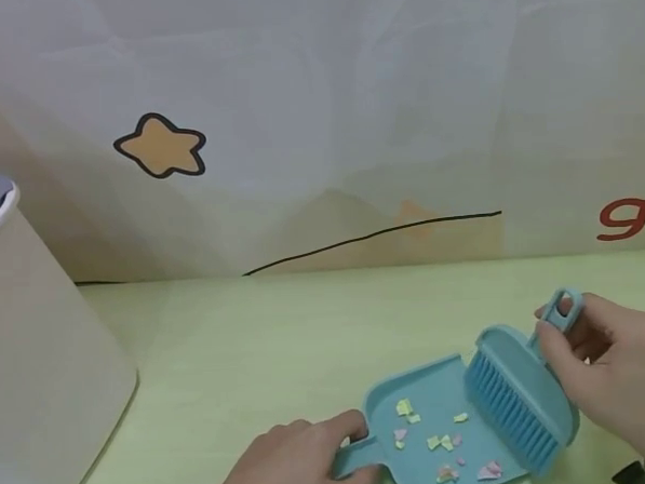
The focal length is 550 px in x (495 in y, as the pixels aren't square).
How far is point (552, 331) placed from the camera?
15.19 inches

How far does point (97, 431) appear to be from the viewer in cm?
59.9

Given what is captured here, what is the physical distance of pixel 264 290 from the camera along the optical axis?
0.71 meters

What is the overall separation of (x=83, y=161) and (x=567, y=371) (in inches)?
19.63

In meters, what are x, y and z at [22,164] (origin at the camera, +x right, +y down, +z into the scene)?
(-0.298, -0.087, 0.601)

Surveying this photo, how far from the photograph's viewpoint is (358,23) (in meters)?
0.47

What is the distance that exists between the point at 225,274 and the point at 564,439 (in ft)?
1.56

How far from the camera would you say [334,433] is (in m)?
0.47

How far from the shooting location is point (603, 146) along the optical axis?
52.8 cm

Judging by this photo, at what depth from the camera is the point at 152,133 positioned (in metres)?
0.56

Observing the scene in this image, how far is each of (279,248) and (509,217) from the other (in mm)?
277

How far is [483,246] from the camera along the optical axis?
658 millimetres

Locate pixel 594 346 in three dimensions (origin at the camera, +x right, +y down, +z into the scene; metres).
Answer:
(0.203, 0.087, 0.391)

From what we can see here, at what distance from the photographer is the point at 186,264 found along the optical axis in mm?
725

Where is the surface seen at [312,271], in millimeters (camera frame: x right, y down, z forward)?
(-10, 42, 718)
